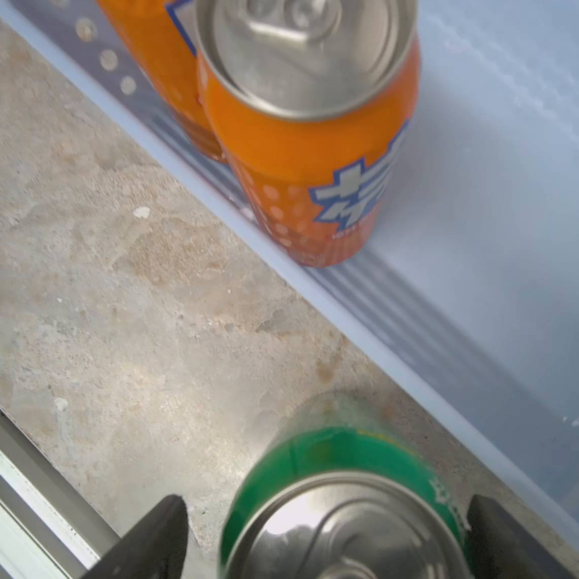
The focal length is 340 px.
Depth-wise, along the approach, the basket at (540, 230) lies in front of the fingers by one hundred thirty-one millimetres.
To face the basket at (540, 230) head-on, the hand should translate one hundred nineteen millimetres to the right and forty-two millimetres up.
